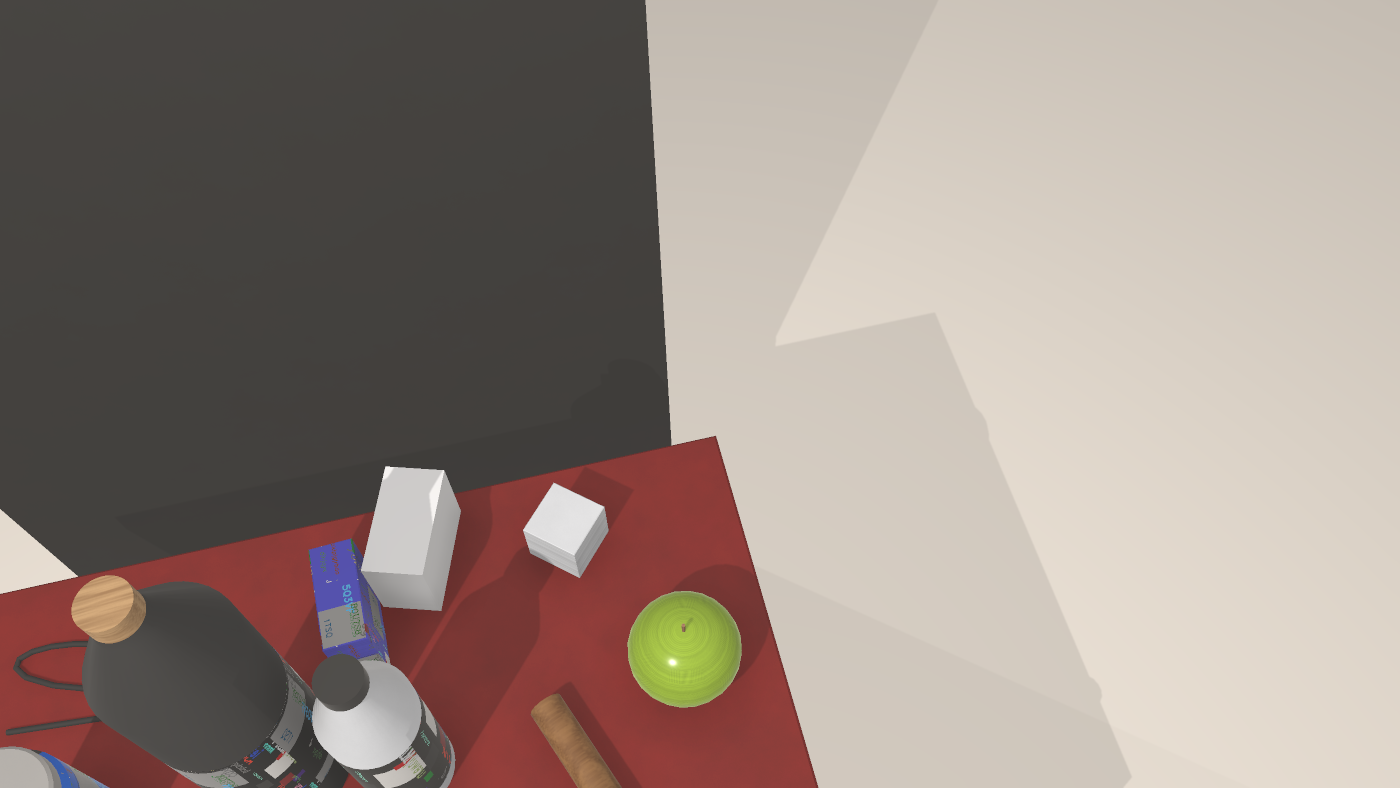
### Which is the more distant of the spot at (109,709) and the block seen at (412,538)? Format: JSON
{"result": "block seen at (412,538)"}

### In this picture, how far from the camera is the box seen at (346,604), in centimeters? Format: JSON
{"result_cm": 85.0}

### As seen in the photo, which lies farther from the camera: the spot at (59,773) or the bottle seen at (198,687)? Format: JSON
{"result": "spot at (59,773)"}

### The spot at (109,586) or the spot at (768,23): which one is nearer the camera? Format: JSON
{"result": "spot at (109,586)"}

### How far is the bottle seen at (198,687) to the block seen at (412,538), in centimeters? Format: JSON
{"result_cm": 24.8}

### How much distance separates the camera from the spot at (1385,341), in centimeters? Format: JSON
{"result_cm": 198.7}

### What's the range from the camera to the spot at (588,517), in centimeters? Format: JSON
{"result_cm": 91.6}

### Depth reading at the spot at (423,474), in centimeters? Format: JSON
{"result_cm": 90.7}

